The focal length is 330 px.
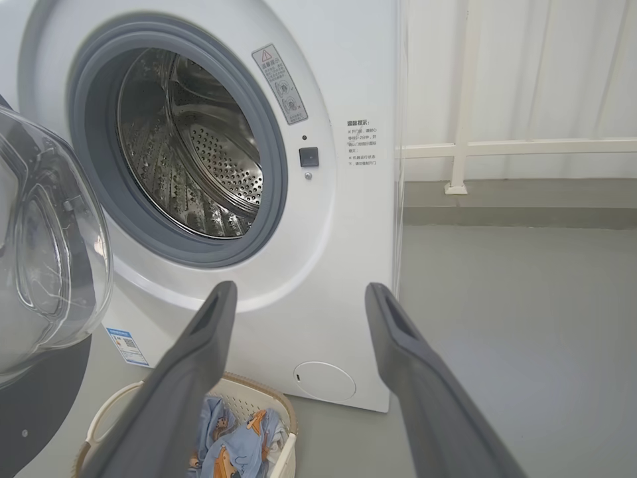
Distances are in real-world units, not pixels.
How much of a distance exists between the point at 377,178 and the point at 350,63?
4.39 inches

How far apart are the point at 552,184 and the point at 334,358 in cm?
101.4

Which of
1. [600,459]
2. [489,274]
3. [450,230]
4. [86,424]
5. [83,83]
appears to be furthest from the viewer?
[450,230]

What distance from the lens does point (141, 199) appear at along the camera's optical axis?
1.688 ft

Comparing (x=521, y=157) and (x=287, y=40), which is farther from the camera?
(x=521, y=157)

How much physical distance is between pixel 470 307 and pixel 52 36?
34.98 inches

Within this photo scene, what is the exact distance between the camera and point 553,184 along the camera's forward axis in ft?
3.643

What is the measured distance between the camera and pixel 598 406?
0.548m

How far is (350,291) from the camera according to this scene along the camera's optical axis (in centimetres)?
42.6

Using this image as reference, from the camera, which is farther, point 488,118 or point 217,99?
point 488,118

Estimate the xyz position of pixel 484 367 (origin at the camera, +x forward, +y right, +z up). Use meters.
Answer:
(0.632, 0.306, -0.239)

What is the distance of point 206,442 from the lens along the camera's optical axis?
18.29 inches

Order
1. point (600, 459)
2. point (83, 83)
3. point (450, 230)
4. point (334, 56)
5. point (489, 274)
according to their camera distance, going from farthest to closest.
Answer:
1. point (450, 230)
2. point (489, 274)
3. point (600, 459)
4. point (83, 83)
5. point (334, 56)

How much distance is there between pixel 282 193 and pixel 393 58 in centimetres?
18.7

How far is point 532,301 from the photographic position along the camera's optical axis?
0.774 metres

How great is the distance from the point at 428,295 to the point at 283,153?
596 millimetres

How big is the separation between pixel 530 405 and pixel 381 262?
0.404 metres

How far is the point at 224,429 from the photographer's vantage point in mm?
494

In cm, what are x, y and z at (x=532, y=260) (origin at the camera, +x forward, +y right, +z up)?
(90.1, 55.6, -5.7)

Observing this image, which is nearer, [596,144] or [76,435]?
[76,435]

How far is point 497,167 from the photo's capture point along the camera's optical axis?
112.1cm

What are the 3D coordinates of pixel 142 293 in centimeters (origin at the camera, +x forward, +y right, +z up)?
(53.1, -29.8, -9.3)

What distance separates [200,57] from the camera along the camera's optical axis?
331 mm
